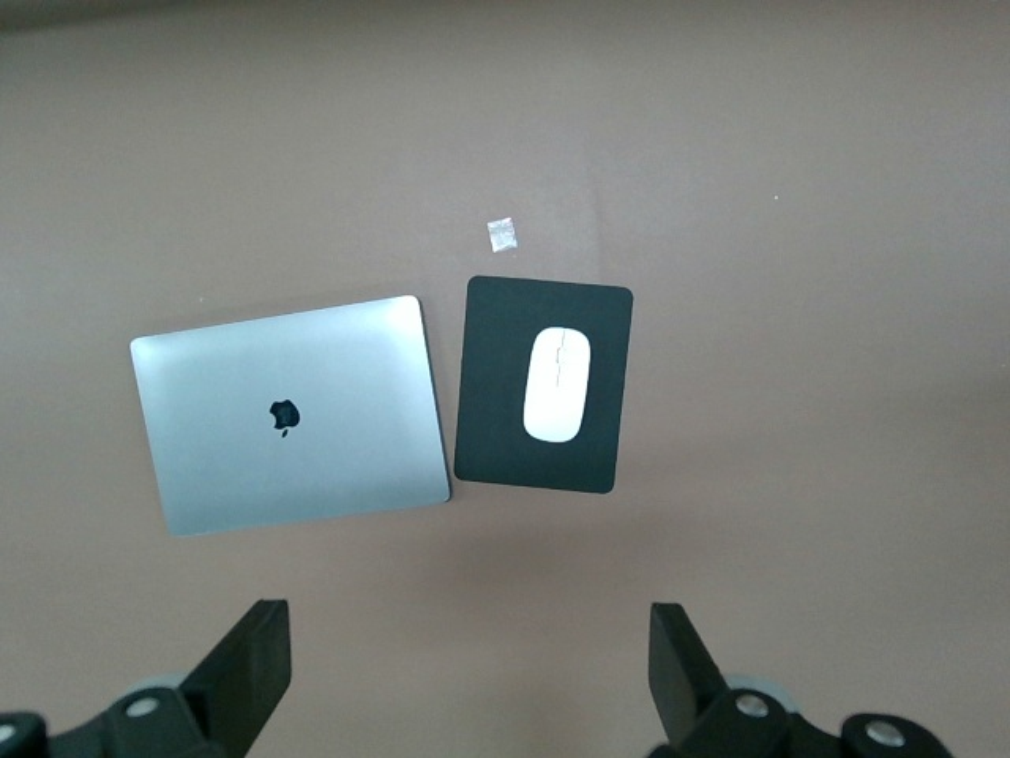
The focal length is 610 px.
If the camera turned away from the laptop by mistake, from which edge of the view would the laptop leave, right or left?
left
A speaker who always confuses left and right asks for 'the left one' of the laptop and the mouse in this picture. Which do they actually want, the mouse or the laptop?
the mouse
